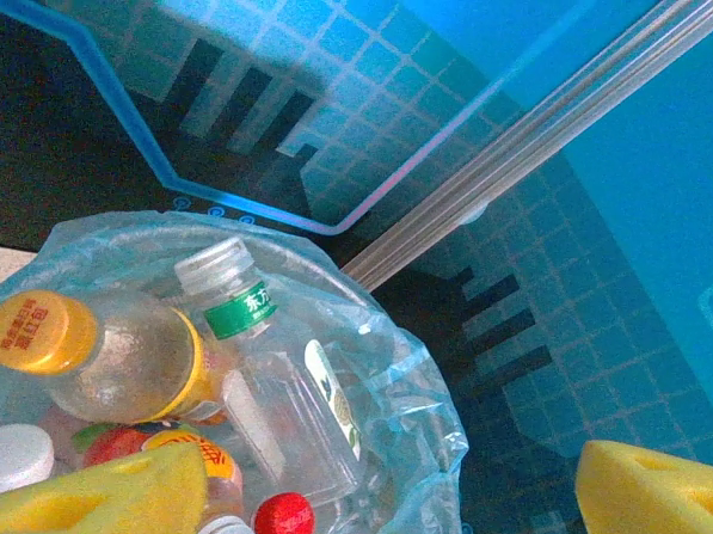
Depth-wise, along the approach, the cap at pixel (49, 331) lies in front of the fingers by 0.073 meters.
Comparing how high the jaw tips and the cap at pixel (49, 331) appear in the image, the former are lower.
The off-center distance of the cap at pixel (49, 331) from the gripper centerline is 0.121 meters to the left.
